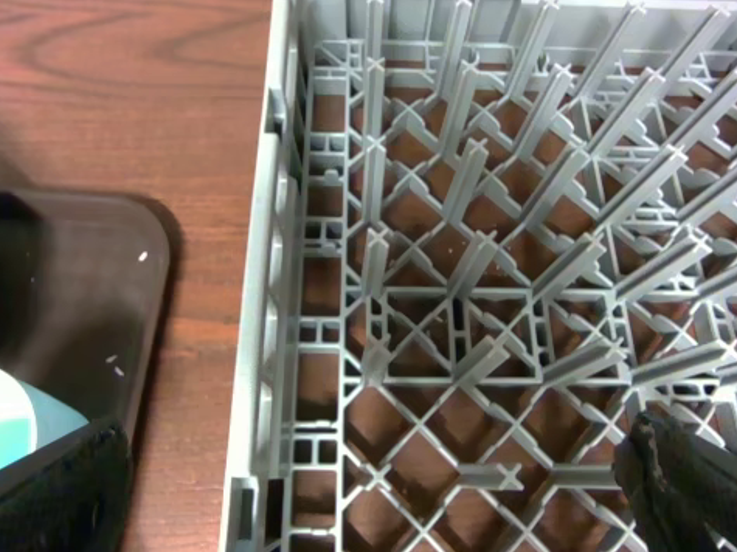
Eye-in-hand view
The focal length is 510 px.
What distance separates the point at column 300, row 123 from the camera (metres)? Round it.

0.32m.

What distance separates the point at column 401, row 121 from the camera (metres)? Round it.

0.35m.

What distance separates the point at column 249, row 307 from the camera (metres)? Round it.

0.21m.

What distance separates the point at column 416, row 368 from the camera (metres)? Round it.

0.30m.

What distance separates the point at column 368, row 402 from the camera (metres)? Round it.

0.30m.

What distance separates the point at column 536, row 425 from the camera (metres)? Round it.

0.29m.

